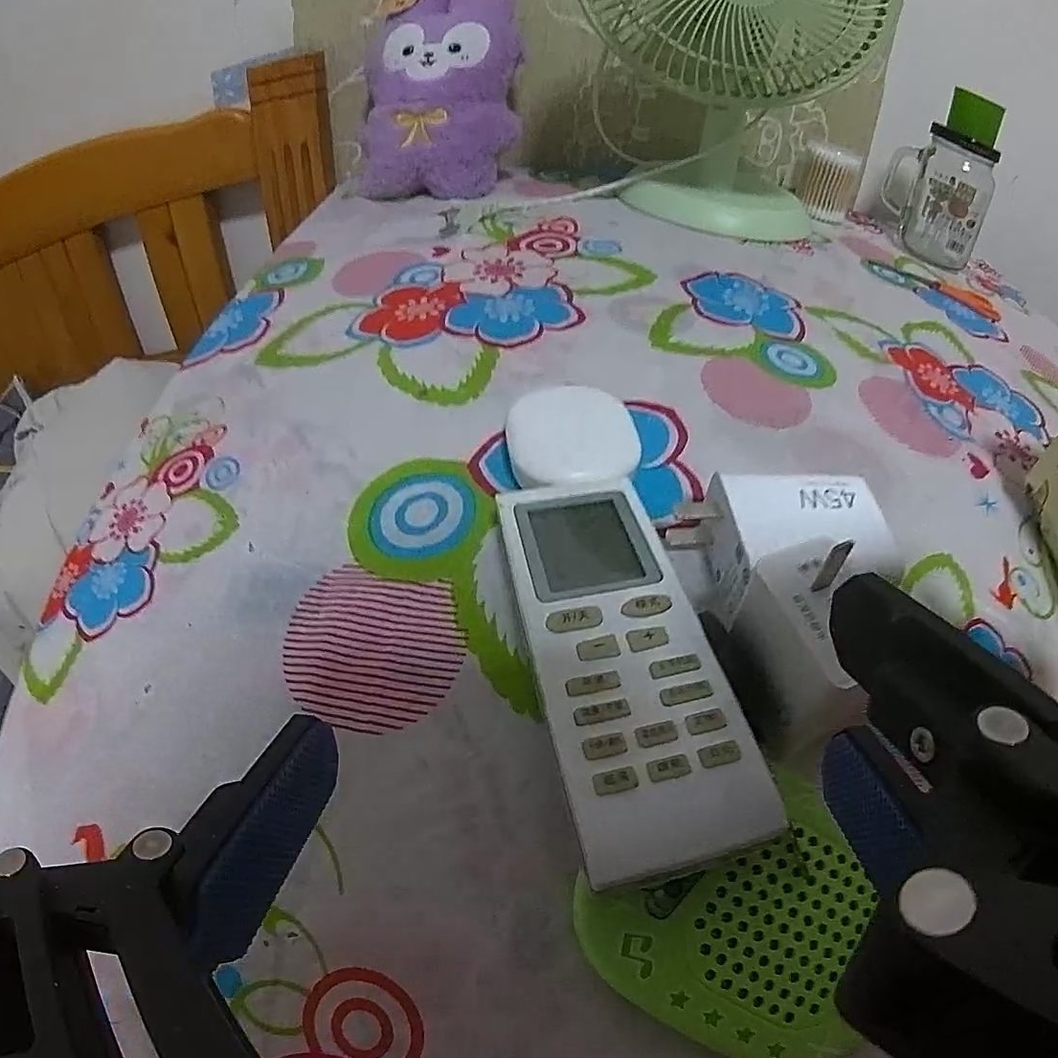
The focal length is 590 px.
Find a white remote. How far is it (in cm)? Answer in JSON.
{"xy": [667, 780], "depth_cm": 11.6}
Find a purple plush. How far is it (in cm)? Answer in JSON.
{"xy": [444, 58], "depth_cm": 33.5}
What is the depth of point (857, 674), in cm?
9.3
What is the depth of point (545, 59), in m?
0.403
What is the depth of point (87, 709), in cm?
13.6
